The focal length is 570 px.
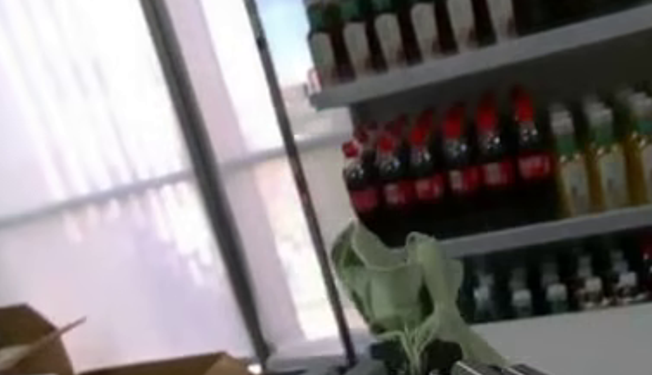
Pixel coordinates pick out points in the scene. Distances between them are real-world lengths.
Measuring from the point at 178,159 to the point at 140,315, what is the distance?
65.4cm

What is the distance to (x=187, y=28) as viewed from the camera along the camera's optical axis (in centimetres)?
187.9

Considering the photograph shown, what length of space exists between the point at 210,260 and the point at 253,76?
2.233 feet

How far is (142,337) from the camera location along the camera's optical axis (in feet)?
7.377

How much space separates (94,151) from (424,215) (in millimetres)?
1372

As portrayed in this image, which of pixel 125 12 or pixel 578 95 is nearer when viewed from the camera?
pixel 578 95

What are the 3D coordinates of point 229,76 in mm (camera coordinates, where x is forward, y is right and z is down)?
(1883, -306, -354)

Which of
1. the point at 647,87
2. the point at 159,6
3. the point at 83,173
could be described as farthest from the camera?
the point at 83,173

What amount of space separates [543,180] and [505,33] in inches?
11.40

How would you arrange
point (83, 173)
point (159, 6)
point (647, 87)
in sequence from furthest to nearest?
1. point (83, 173)
2. point (159, 6)
3. point (647, 87)

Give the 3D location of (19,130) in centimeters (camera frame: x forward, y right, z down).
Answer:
(212.9, -107.9, -20.0)

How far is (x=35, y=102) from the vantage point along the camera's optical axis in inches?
81.80

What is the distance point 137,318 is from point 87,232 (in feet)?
1.230

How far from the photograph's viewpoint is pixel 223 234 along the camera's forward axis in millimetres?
2012

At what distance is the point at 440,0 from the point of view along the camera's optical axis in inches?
42.75

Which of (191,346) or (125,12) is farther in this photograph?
(191,346)

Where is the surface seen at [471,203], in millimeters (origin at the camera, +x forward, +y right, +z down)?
(1129, 295, 32)

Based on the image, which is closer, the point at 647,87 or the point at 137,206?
the point at 647,87

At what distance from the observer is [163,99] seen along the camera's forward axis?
1953mm

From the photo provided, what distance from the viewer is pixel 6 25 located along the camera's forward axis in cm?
201.9

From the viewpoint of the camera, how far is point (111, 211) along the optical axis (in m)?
2.128

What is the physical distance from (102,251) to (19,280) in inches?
16.41

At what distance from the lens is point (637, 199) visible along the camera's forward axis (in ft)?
3.375
